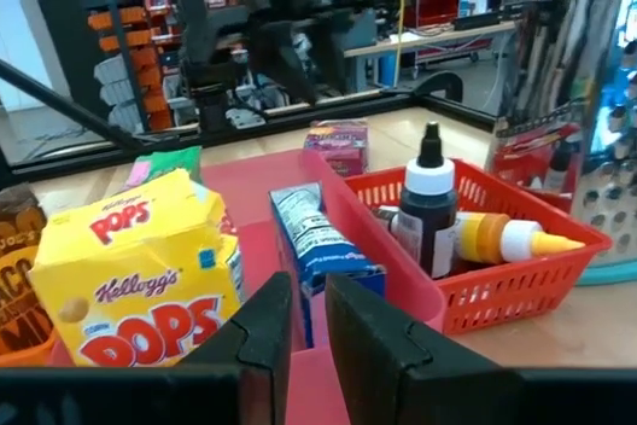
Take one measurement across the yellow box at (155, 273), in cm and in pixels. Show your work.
True size ≈ 7.0 cm
Edges: (49, 312), (238, 243)
Size in pixels = sqrt((238 - 49)^2 + (312 - 243)^2) = 201 px
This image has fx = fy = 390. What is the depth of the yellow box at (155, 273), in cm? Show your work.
Distance from the camera = focal length * true size / size in pixels = 390 * 7.0 / 201 = 13.6 cm
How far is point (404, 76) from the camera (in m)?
3.249
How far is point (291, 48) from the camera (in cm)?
33.5
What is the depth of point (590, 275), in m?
0.261
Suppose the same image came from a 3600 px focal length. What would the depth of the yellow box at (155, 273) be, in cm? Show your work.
Distance from the camera = focal length * true size / size in pixels = 3600 * 7.0 / 201 = 125.4 cm
